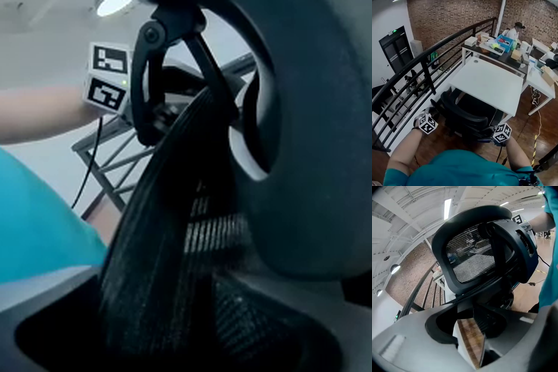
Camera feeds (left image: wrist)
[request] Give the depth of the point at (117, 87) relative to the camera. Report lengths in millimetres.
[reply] Around 276 millimetres.
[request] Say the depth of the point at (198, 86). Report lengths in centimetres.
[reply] Around 35.9 centimetres.
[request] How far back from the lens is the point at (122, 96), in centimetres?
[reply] Around 28.8 centimetres.
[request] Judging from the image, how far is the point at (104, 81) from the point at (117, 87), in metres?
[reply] Around 0.020 metres.
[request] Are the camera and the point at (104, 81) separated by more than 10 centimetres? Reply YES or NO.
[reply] YES.
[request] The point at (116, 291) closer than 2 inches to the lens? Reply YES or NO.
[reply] NO.
